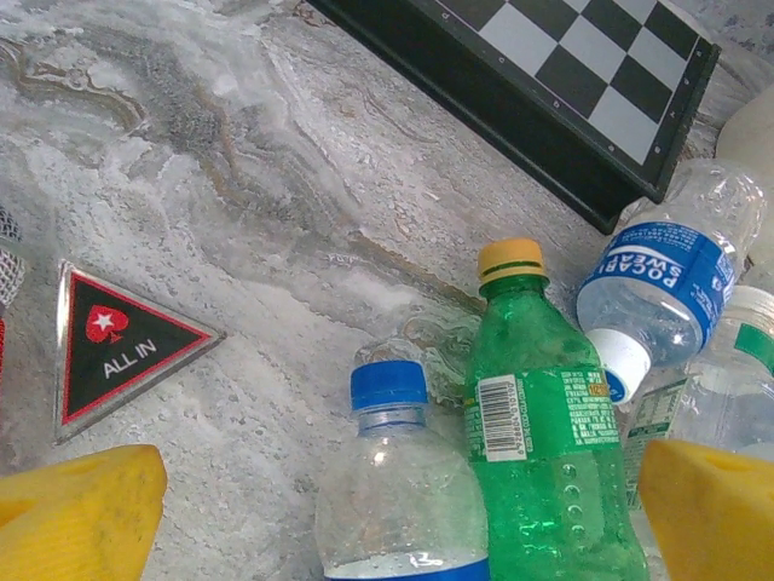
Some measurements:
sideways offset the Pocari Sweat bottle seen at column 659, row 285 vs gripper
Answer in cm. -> 11.8 centimetres to the right, approximately.
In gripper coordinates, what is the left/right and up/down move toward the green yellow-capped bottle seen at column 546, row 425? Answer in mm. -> Move the gripper 54 millimetres to the right and 47 millimetres down.
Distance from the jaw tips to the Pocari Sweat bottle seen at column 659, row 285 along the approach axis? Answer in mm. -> Around 126 millimetres to go.
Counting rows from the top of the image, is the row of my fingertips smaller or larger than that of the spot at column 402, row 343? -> The row number is larger for the fingertips.
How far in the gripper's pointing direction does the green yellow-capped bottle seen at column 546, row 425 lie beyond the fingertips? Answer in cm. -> 6.7 centimetres in the pointing direction.
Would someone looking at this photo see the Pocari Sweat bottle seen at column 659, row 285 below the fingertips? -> No.
